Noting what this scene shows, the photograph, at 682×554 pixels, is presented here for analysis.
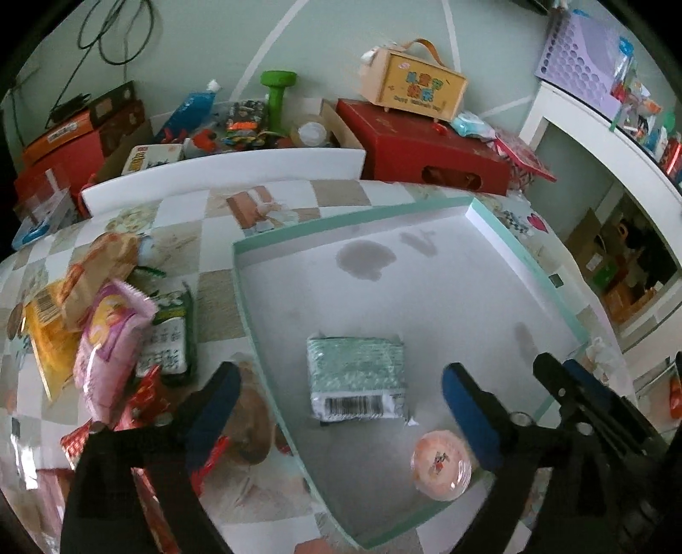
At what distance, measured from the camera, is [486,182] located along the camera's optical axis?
441 millimetres

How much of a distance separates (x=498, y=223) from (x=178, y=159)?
18.81 inches

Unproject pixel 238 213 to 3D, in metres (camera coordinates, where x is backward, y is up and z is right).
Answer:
(-0.248, 0.082, -0.105)

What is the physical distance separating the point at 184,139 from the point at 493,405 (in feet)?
1.836

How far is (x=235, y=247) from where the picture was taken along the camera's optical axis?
19.5 centimetres

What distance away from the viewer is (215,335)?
0.181 meters

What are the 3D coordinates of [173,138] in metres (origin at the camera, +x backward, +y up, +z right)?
(-0.357, 0.292, -0.313)

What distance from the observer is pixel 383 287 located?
224 mm

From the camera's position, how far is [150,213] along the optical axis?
23.1 cm

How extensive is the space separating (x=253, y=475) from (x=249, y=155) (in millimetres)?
319

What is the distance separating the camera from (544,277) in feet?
0.762

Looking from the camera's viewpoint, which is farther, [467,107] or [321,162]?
[467,107]

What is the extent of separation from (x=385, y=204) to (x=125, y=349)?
29.0 centimetres

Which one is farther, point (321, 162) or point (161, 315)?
point (321, 162)

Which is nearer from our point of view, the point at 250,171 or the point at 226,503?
the point at 226,503

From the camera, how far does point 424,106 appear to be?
1.439 feet

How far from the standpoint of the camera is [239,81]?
1.286ft
